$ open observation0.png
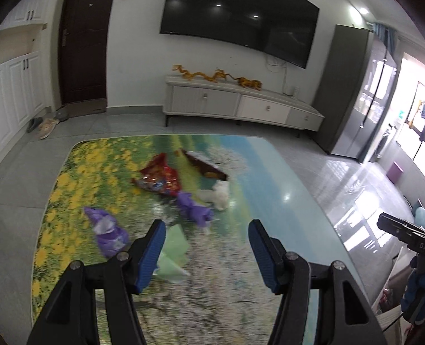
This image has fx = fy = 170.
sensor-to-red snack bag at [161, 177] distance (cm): 28.4
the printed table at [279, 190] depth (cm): 36.4
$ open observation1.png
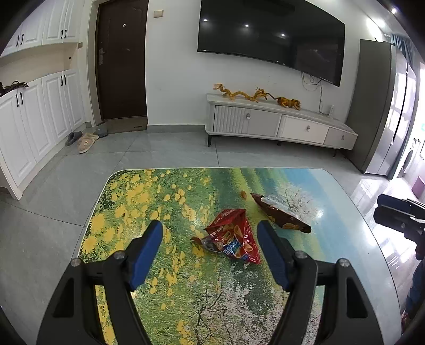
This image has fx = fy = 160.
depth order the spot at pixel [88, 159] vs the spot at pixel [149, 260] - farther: spot at pixel [88, 159]
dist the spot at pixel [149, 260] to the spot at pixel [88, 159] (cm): 155.1
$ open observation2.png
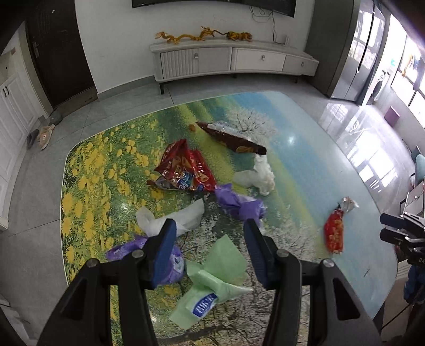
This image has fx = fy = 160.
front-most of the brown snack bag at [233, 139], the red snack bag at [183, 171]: red snack bag
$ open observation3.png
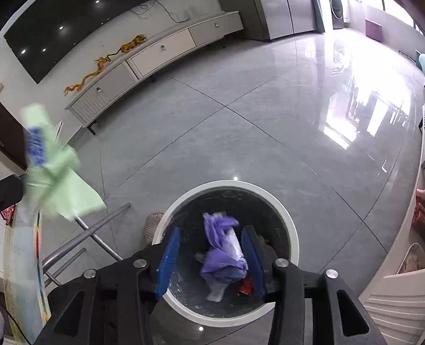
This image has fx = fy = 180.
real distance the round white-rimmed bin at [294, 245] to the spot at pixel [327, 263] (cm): 30.3
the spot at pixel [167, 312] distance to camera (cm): 42.6
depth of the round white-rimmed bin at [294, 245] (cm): 22.0
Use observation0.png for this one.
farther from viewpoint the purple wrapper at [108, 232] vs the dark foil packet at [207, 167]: dark foil packet
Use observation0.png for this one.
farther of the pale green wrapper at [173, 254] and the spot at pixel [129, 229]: spot at pixel [129, 229]
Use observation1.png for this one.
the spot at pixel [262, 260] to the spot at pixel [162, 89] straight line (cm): 155.8
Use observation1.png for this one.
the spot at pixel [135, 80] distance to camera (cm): 169.6
